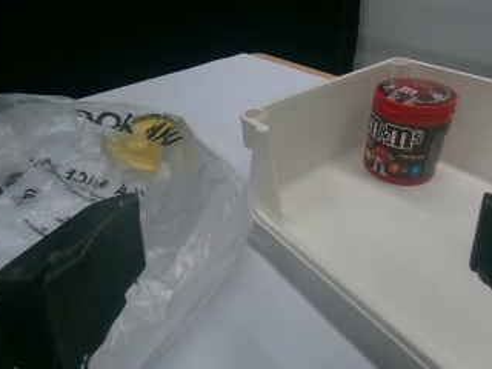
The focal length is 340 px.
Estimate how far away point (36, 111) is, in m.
0.33
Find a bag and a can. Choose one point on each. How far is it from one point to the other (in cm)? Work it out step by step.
Bag: pixel (68, 171), depth ~ 31.7 cm
Can: pixel (405, 129), depth ~ 25.9 cm
Offset across the image ~ 30.0 cm
Depth offset = 31.7 - 25.9 = 5.8 cm
Straight-line distance = sqrt(offset across the image**2 + depth offset**2) = sqrt(30.0**2 + 5.8**2) = 30.6 cm
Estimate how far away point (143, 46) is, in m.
0.94
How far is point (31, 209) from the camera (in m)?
0.28
